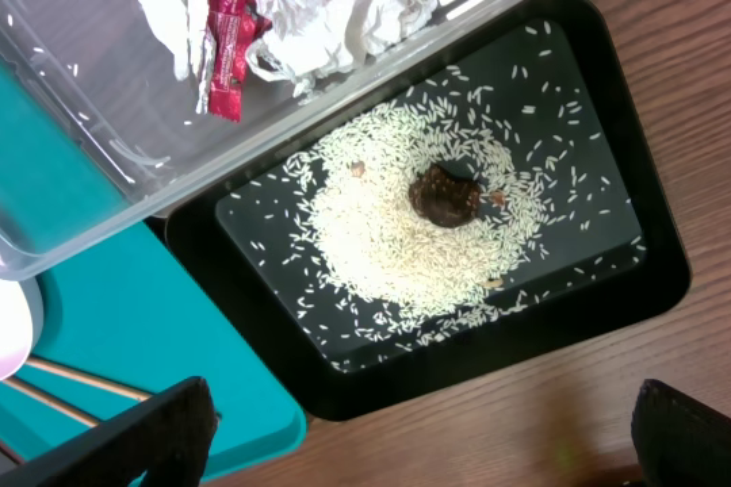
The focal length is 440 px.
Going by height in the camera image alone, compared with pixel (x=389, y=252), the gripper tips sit lower.
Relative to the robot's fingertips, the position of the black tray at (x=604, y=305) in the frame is higher.
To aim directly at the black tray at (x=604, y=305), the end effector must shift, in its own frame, down.
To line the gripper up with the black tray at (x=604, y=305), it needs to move 11.8 cm right.
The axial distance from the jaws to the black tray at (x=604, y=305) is 17.0 cm.
